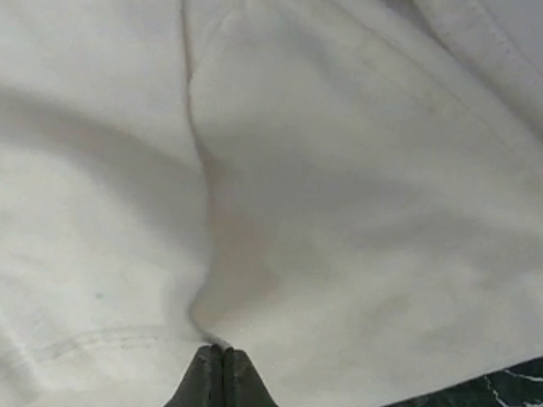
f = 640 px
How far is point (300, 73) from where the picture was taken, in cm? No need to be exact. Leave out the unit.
16
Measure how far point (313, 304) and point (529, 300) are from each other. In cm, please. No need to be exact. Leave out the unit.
6
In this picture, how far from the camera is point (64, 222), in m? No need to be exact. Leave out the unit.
0.20
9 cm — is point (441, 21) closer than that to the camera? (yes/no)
No.
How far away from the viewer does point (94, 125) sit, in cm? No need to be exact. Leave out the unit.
18
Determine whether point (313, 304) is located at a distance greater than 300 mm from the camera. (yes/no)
No.
